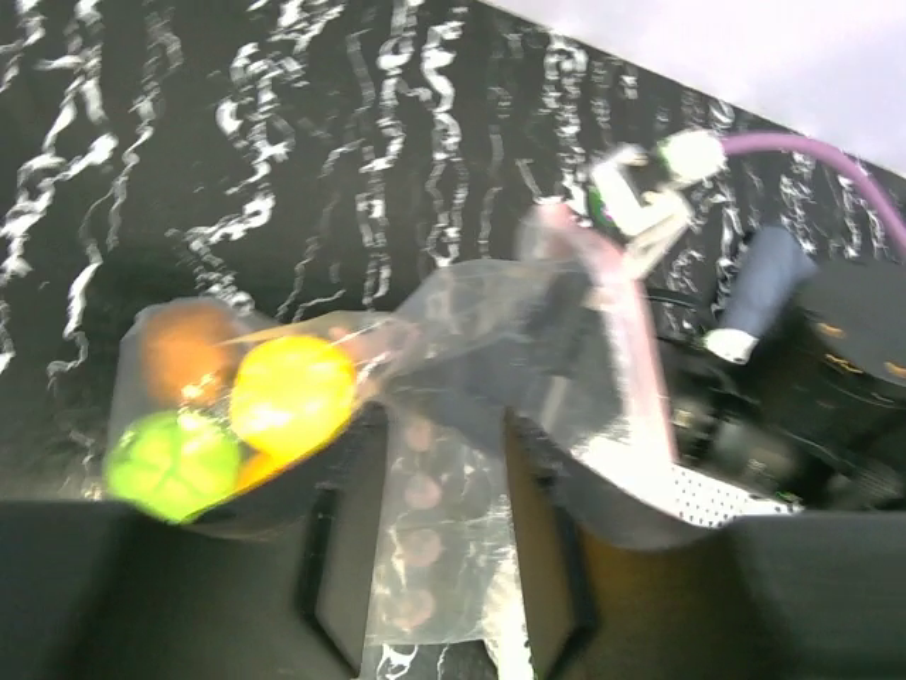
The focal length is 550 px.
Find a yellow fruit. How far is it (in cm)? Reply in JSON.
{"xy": [293, 390], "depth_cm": 31.1}
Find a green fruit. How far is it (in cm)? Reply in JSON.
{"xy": [174, 463], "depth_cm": 29.2}
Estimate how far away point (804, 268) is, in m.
0.607
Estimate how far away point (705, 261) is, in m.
0.580
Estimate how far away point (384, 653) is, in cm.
38.4
